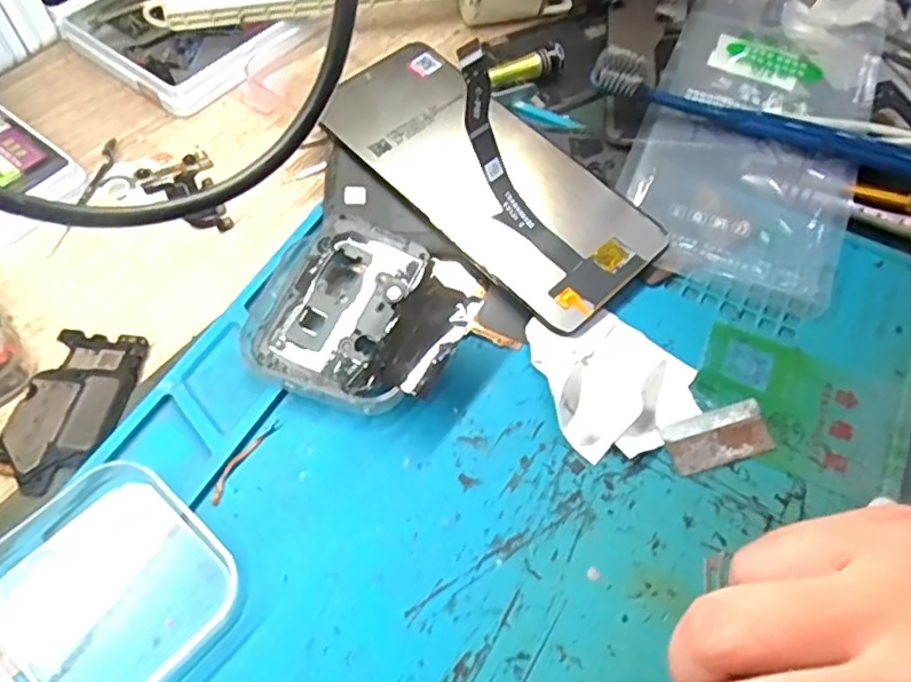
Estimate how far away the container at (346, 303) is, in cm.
25.7
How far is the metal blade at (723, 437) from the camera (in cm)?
24.7
